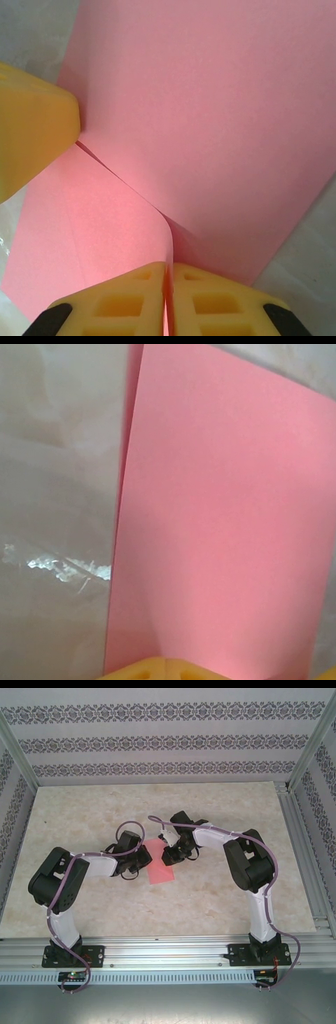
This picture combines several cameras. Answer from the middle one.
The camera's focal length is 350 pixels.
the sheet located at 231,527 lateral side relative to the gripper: right
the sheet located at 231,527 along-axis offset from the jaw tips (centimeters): 2.8
